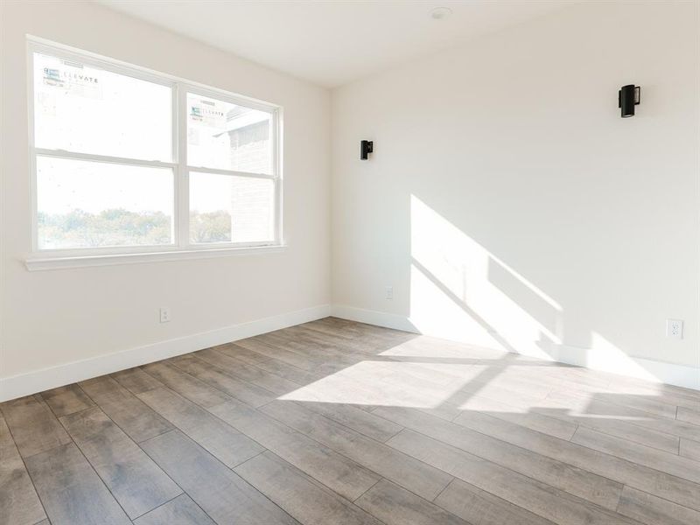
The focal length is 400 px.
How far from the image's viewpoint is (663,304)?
9.10ft

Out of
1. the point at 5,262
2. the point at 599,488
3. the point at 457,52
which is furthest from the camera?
the point at 457,52

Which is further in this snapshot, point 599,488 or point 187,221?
point 187,221

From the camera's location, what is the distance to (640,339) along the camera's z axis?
2875 millimetres

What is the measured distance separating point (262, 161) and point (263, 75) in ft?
2.78

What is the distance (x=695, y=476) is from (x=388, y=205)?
318 cm

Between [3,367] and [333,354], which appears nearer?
[3,367]

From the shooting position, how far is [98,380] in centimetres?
290

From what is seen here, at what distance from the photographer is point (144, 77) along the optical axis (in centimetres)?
324

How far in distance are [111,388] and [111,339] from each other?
0.45 m

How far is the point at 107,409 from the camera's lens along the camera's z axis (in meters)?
2.45

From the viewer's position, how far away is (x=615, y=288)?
116 inches

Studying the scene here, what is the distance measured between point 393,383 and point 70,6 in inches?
137

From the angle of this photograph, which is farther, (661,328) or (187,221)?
(187,221)

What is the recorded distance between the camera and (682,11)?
103 inches

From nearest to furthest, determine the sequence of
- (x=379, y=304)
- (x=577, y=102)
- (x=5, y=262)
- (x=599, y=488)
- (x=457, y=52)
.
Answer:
(x=599, y=488)
(x=5, y=262)
(x=577, y=102)
(x=457, y=52)
(x=379, y=304)

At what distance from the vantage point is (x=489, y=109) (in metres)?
3.50

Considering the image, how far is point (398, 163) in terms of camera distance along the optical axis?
417cm

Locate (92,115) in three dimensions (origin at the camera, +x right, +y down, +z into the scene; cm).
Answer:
(-193, -110, 297)

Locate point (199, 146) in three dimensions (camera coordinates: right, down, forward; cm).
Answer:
(-137, -105, 361)

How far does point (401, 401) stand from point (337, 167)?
9.99 feet

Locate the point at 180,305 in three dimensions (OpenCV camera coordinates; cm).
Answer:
(-149, 38, 348)

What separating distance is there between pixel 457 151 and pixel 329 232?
184cm
